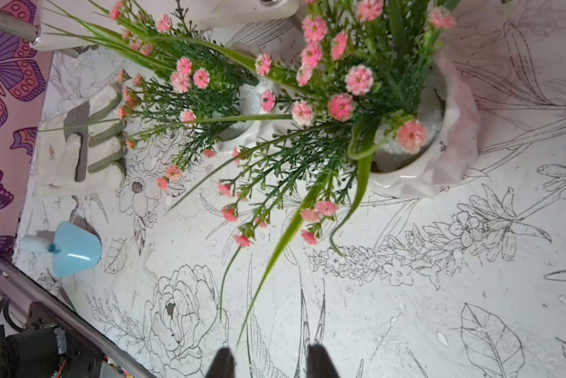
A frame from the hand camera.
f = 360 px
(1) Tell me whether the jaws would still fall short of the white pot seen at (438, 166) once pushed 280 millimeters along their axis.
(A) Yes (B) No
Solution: B
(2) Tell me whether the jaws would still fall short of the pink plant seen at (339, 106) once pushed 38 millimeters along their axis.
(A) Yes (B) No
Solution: A
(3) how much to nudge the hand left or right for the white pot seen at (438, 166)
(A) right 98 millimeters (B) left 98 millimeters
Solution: A
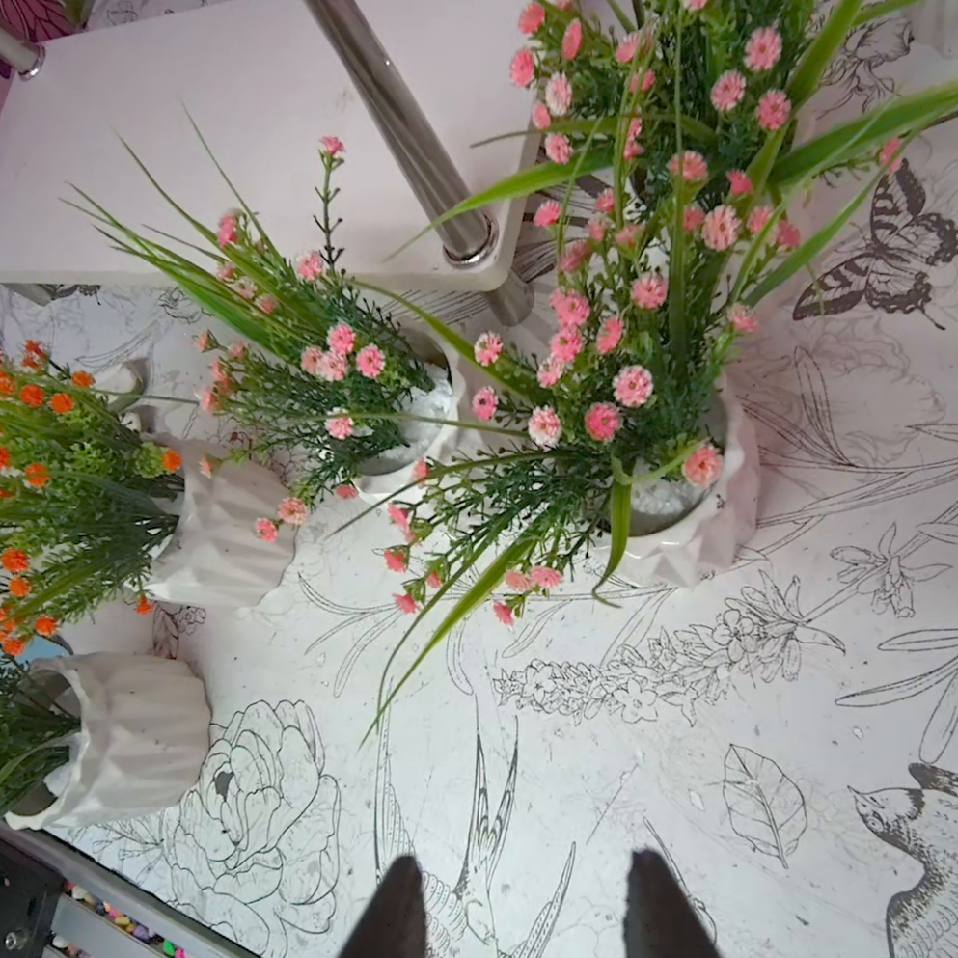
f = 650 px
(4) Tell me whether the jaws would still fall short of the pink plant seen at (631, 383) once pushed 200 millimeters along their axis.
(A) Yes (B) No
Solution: B
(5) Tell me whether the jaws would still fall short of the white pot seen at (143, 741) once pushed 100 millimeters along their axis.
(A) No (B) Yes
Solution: B
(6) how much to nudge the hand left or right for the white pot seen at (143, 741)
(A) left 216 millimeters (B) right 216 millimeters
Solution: A
